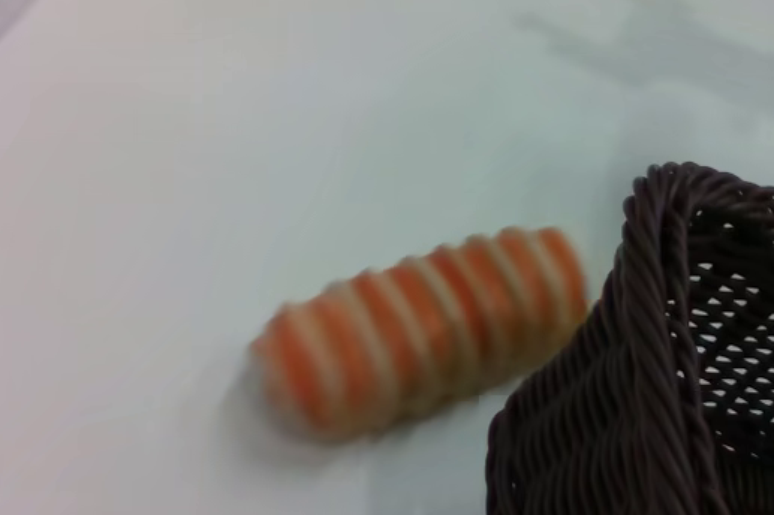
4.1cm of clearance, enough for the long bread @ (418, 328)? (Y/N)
N.

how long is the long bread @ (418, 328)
About 15.4cm.

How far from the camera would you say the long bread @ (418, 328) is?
About 38.9cm.

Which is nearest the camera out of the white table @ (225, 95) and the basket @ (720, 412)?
The basket.

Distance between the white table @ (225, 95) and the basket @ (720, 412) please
About 31.3cm.

